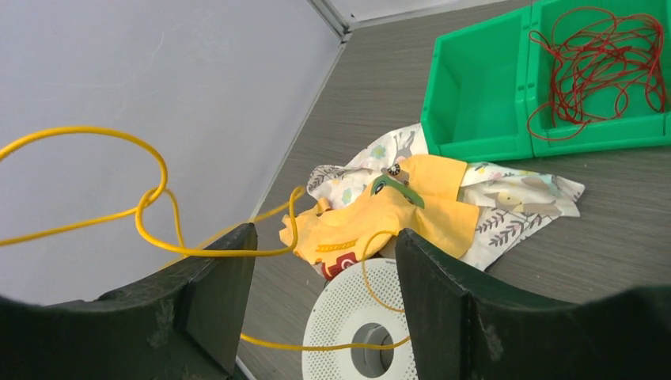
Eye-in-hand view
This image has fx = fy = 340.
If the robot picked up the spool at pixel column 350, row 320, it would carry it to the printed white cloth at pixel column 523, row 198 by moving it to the right in the frame.
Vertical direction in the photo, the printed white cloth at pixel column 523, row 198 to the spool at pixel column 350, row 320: down.
